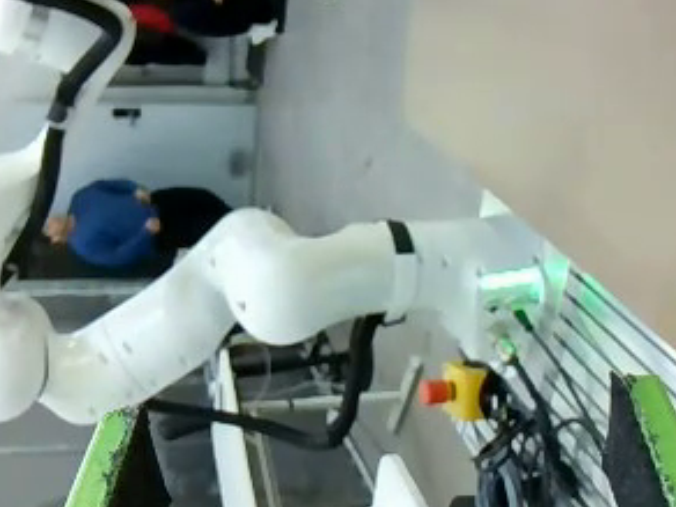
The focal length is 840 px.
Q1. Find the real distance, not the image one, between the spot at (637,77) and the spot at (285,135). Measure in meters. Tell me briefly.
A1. roughly 4.51 m

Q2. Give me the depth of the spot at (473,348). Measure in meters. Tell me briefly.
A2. That's 1.04 m.

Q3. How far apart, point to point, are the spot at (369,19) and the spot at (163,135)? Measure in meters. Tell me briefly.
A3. Just about 2.49 m.

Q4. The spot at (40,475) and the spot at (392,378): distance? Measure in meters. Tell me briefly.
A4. That's roughly 1.78 m.

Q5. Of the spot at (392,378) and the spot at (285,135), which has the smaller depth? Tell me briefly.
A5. It looks like the spot at (392,378) is nearer.

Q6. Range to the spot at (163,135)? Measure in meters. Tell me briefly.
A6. I'd estimate 5.66 m.

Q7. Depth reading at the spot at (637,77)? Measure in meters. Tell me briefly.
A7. Estimated at 0.62 m.

